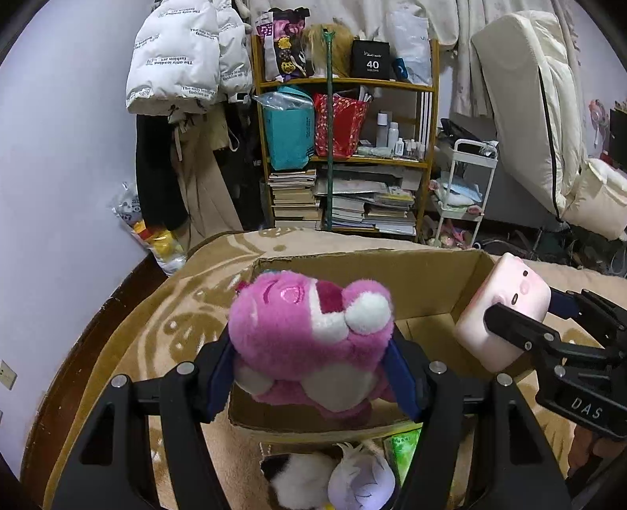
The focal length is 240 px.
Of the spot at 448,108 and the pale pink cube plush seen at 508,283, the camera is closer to the pale pink cube plush seen at 508,283.
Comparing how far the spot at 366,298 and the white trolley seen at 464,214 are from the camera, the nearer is the spot at 366,298.
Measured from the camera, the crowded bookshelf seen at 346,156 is 900 millimeters away.
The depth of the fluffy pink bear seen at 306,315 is 87 millimeters.
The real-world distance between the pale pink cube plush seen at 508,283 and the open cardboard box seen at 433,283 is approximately 129 millimeters.
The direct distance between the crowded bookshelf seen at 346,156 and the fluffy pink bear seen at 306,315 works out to 918 millimeters.
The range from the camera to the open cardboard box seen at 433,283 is 247 millimeters.
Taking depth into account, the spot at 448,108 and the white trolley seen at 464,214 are 585 millimeters apart.
